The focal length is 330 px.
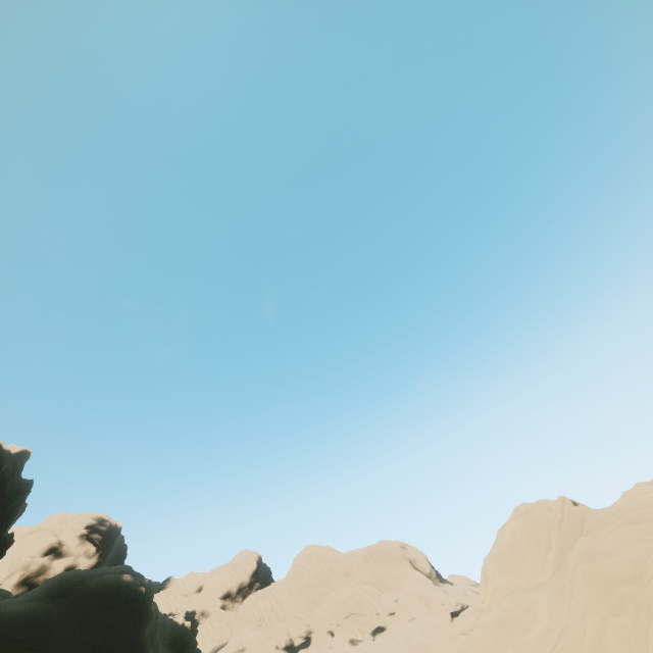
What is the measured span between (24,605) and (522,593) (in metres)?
42.7

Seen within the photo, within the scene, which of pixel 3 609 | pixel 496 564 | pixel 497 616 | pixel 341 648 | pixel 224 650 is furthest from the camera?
pixel 224 650

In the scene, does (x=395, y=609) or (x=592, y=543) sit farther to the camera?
(x=395, y=609)

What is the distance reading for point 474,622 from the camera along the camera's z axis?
2094 centimetres

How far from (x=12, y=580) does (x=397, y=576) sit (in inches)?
3450

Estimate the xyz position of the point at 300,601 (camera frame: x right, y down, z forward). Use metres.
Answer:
(-5.82, 61.48, 73.00)

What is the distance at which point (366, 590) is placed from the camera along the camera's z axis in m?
66.4

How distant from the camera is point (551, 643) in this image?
50.4 ft

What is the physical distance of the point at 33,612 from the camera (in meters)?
29.2

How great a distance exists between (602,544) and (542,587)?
5.95 metres

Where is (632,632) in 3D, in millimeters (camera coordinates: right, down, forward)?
(10654, 10654, 11383)

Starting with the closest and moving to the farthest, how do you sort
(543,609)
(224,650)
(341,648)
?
(543,609) < (341,648) < (224,650)

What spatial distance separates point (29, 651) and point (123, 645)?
22.4ft

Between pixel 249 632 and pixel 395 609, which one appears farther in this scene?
pixel 249 632

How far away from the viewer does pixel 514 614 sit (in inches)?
715

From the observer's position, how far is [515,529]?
21.6 m

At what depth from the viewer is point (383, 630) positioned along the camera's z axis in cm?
5984

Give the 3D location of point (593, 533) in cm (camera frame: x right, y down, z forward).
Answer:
(1324, 1025, 1620)

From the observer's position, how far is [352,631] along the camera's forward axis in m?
60.7

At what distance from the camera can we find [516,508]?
73.1ft

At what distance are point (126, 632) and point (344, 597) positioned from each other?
5196 cm

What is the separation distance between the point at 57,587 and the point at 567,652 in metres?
44.7

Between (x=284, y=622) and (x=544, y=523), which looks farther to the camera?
(x=284, y=622)
